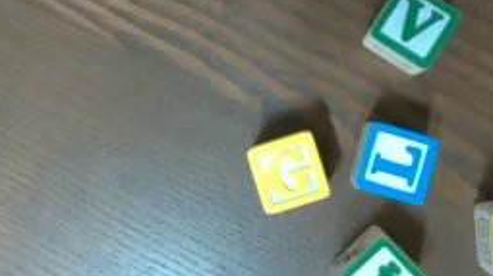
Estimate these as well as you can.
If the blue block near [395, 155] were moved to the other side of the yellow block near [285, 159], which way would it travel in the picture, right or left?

left

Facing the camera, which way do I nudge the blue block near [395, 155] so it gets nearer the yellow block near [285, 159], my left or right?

right

